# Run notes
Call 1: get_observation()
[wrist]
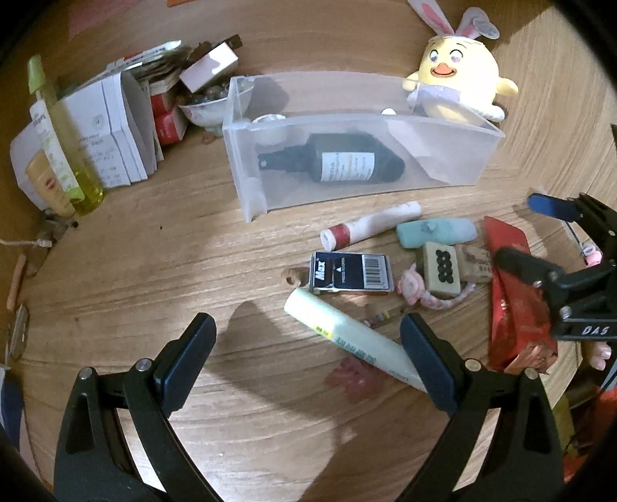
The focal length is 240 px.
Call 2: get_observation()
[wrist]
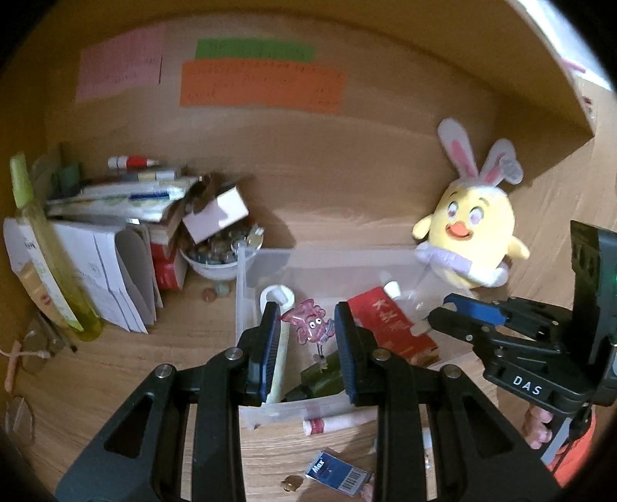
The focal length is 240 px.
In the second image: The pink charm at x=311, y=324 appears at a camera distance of 12.4 centimeters.
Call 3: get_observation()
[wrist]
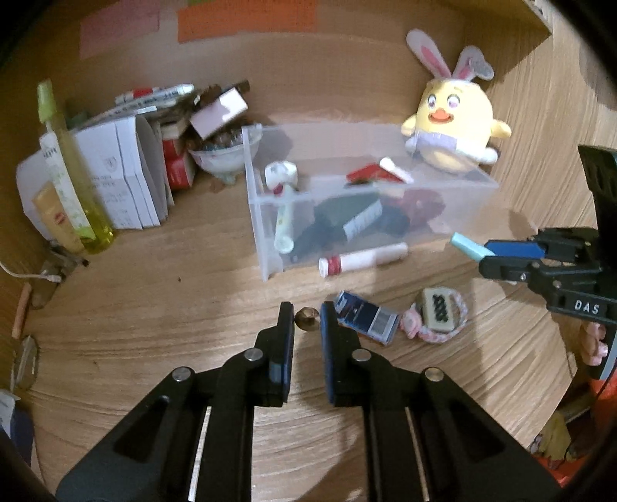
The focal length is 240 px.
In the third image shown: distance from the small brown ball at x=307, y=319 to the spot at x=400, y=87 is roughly 44.1 centimeters
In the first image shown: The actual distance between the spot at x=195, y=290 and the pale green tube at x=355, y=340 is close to 10.2 centimeters.
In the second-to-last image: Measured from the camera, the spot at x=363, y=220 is 38.5 centimeters away.
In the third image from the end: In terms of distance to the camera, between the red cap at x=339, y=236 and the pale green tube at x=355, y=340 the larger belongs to the red cap.
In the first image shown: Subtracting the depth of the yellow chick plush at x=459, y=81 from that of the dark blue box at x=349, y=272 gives -8.7 centimeters.
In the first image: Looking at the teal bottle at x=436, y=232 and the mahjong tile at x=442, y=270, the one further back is the teal bottle.
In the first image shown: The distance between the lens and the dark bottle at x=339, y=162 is 15.7 centimeters.
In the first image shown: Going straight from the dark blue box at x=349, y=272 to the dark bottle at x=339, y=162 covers 7.7 centimeters.
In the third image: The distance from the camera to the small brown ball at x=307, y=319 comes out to 12.5 centimeters.
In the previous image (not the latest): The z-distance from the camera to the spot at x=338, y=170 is 32.5 centimeters.
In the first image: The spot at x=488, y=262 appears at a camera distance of 13.6 centimeters.
